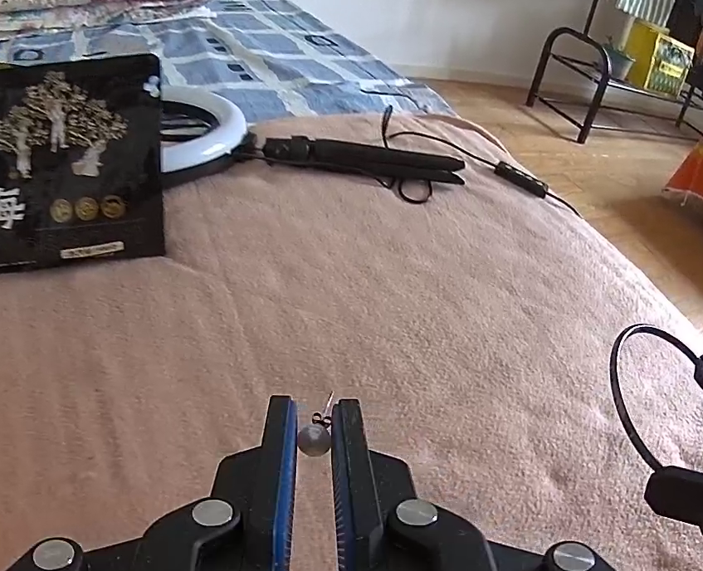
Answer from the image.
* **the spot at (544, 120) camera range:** 186.6 cm
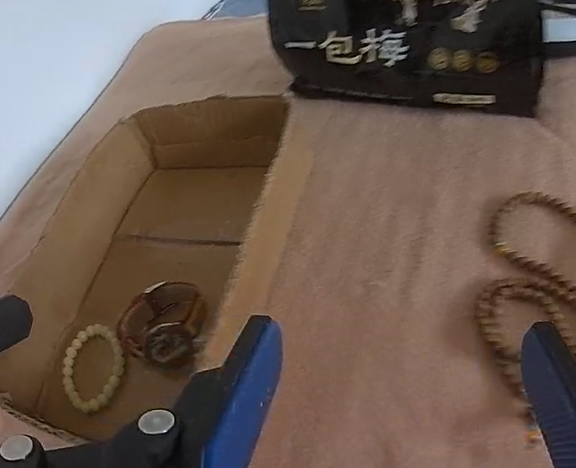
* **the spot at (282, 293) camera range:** 31.9 cm
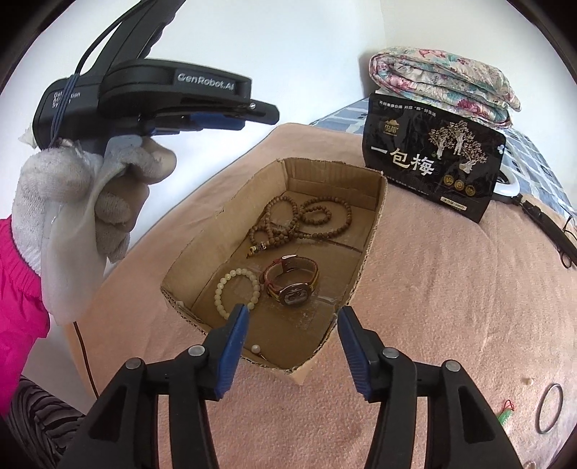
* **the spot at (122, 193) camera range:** 10.3 cm
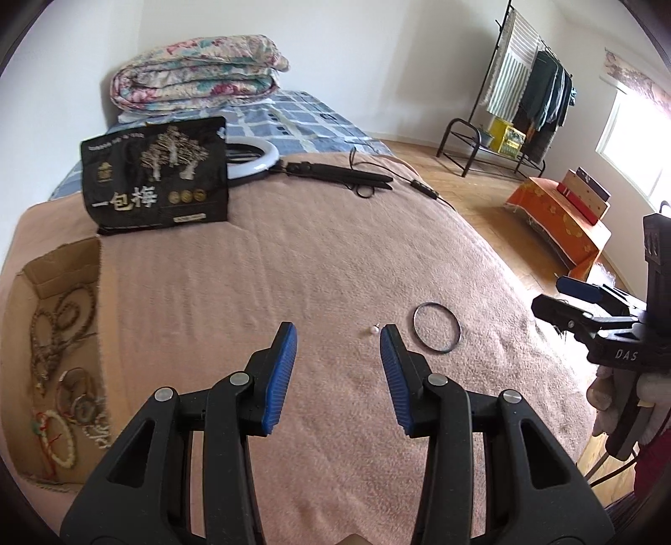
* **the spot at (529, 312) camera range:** 34.1 cm
